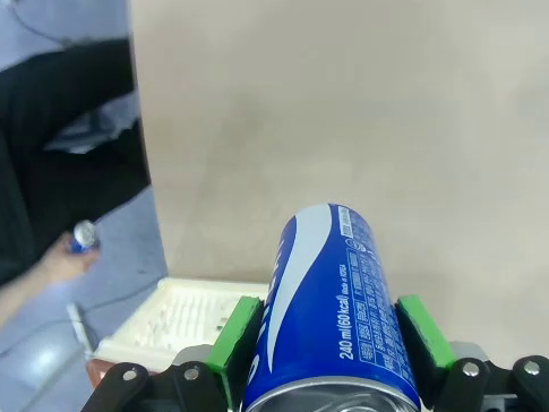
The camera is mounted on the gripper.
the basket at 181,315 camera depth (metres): 0.493
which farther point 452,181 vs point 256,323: point 452,181
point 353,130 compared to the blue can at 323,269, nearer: blue can at 323,269
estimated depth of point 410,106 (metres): 0.427
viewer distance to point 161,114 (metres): 0.501
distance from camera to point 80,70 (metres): 0.812
